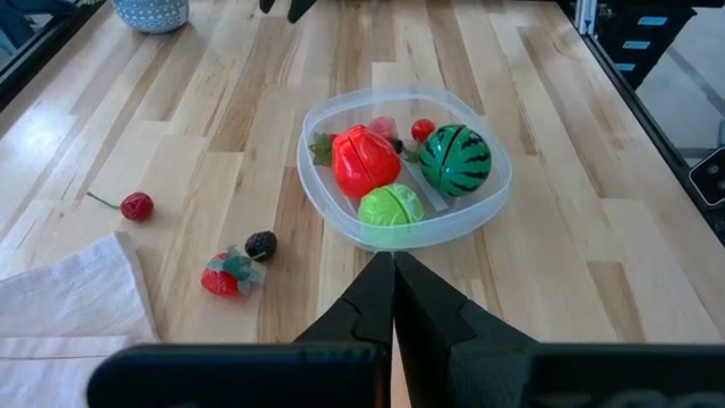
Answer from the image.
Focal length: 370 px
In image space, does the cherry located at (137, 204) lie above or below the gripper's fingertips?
above
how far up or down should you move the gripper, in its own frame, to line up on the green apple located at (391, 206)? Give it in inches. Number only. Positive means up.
-1.5
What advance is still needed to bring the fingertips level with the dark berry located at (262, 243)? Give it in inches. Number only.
6.6
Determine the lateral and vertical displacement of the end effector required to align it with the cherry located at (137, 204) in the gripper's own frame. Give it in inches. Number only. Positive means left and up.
(+8.2, -1.9)
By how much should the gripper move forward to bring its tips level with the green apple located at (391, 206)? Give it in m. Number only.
0.169
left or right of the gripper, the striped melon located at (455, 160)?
right
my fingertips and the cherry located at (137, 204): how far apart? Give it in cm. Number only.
29.3
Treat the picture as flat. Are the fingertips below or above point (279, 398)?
above
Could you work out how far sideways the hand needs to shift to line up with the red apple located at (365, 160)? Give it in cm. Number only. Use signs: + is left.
+1.1
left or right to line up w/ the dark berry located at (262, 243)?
left
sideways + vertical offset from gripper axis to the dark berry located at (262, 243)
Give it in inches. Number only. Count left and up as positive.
(+3.6, -2.7)
